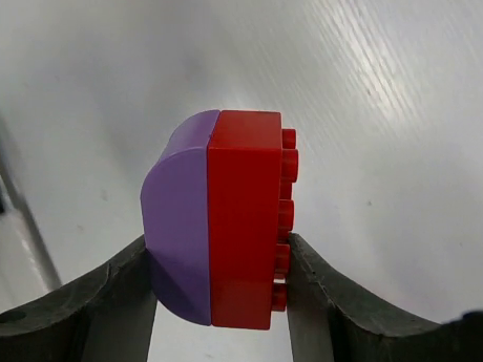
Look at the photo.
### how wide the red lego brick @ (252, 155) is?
2.3 centimetres

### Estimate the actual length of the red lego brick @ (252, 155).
6.7 centimetres

